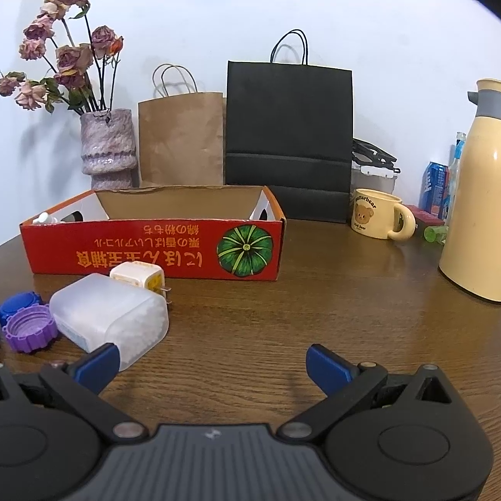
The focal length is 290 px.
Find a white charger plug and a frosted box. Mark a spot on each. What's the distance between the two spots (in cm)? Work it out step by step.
White charger plug: at (140, 278), depth ~ 24.0 cm
Frosted box: at (109, 320), depth ~ 18.6 cm
Gap across the image ~ 3.0 cm
Depth gap = 24.0 - 18.6 = 5.4 cm
Straight-line distance = sqrt(gap across the image**2 + depth gap**2) = sqrt(3.0**2 + 5.4**2) = 6.2 cm
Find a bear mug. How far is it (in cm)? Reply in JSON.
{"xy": [377, 213], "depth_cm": 44.0}
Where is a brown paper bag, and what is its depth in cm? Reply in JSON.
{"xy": [180, 138], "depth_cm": 56.5}
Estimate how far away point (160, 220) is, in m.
0.287
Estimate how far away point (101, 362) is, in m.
0.107
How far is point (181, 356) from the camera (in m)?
0.211
